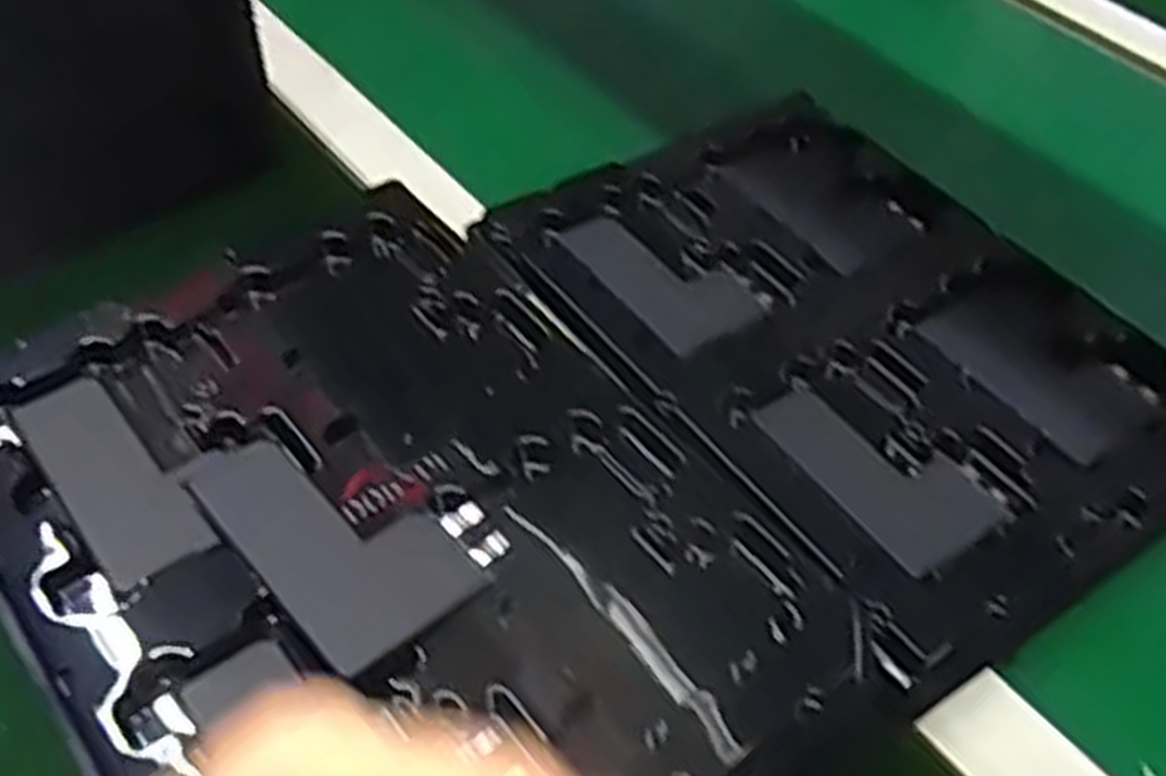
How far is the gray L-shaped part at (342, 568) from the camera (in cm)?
38.3
